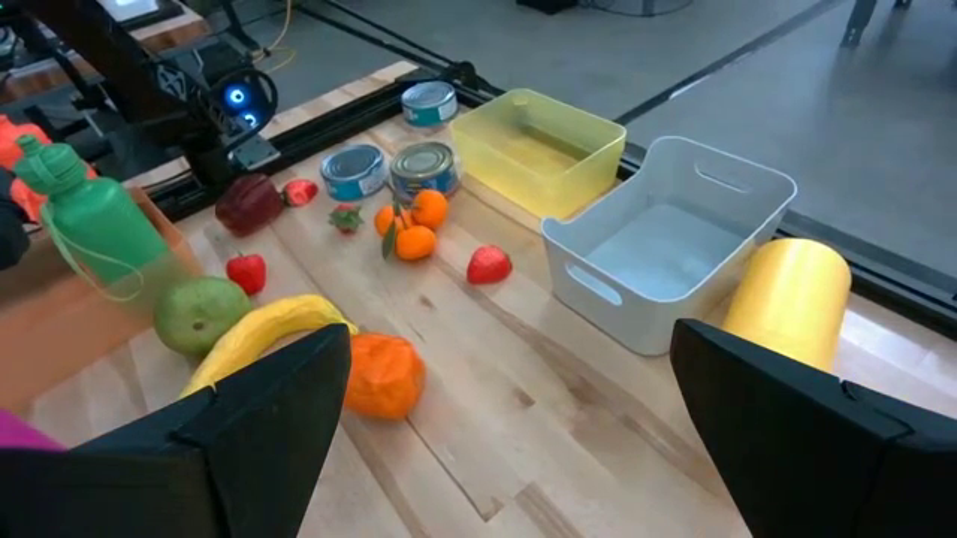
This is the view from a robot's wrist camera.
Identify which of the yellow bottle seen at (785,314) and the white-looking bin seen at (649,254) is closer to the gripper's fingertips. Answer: the yellow bottle
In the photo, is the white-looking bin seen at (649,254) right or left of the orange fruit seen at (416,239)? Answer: right
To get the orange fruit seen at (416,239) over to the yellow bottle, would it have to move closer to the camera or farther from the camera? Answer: closer
